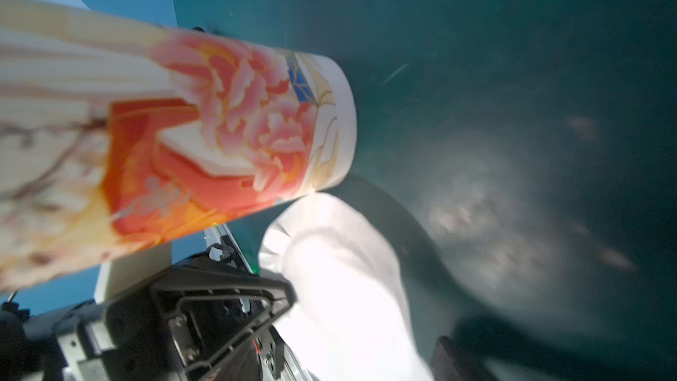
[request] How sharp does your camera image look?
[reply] Rather soft and blurry.
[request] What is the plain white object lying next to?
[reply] The flower-patterned object.
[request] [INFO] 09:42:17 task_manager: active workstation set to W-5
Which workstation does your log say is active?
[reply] The log says the active workstation is W-5.
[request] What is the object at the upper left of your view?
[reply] It is a rounded, cup-like object decorated with pink and orange flowers.
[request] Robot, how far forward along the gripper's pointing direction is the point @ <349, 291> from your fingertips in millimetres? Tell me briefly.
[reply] Approx. 41 mm.
